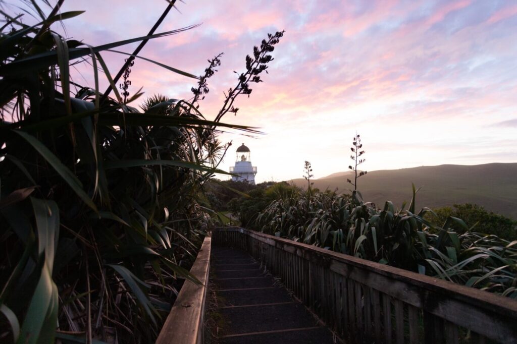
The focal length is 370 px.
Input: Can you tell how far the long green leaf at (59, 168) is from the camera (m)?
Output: It's about 2.64 meters away.
